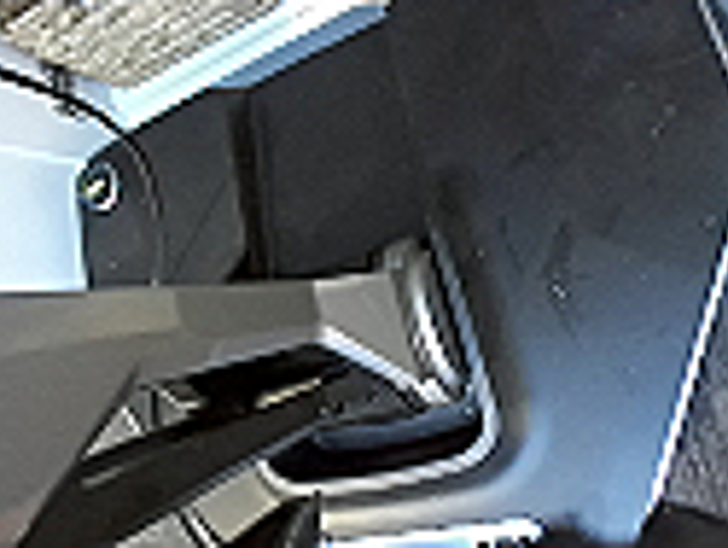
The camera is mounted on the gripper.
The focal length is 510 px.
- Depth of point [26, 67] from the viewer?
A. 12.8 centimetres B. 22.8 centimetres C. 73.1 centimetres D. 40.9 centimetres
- C. 73.1 centimetres
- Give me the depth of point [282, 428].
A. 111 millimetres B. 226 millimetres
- B. 226 millimetres
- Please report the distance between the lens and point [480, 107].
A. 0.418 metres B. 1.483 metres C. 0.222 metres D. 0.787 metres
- A. 0.418 metres
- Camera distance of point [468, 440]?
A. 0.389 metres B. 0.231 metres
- A. 0.389 metres
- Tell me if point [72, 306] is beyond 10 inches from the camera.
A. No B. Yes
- A. No
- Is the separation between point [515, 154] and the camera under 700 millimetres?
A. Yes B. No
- A. Yes
